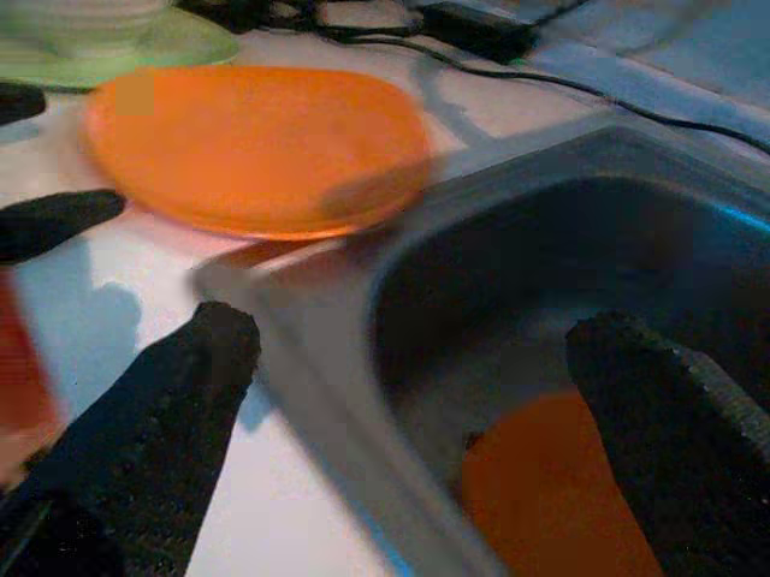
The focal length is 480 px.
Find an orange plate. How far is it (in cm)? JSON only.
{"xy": [330, 149], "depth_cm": 34.8}
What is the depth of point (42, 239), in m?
0.24
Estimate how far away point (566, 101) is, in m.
0.50
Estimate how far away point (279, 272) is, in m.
0.26
